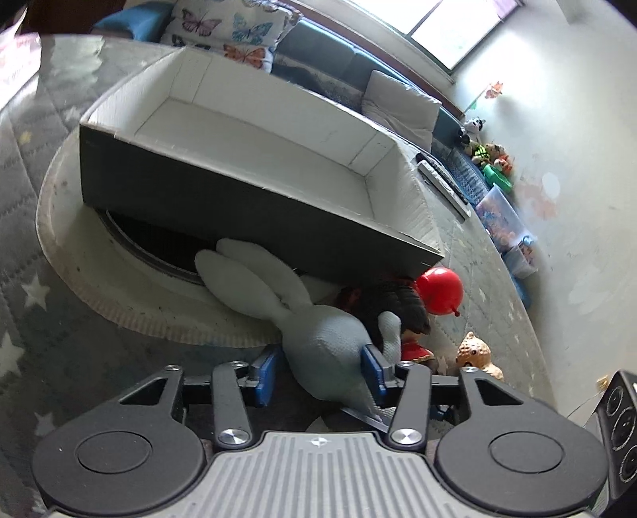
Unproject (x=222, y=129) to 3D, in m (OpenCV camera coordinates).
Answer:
(-0.102, -0.155, 0.263)

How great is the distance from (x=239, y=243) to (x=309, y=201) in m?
0.056

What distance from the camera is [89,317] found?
0.123 meters

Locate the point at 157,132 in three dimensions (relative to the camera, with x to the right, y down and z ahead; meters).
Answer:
(-0.149, -0.134, 0.214)

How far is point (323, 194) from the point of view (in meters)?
0.291

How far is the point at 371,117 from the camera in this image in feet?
5.401

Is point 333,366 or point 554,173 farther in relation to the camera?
point 554,173

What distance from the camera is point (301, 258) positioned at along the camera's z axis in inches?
8.48

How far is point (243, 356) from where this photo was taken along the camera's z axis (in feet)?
0.547

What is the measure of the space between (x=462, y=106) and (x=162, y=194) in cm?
290.9

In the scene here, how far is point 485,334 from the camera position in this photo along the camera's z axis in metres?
0.348

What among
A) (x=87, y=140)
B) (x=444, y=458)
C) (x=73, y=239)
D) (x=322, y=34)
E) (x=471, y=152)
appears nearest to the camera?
(x=444, y=458)

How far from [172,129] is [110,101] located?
0.351 feet

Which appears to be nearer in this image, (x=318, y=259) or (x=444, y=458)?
(x=444, y=458)

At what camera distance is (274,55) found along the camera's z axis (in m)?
1.323

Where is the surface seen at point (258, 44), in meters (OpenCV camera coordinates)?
(-0.302, -1.143, 1.064)

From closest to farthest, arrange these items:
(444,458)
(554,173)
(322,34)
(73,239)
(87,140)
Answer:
1. (444,458)
2. (87,140)
3. (73,239)
4. (322,34)
5. (554,173)

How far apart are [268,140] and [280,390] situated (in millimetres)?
254

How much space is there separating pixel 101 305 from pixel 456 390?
175 mm

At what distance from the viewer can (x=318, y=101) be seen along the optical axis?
27.9 cm

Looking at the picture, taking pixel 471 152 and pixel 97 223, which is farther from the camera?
pixel 471 152

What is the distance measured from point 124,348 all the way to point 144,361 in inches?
0.51

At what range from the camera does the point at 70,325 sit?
11.3 cm
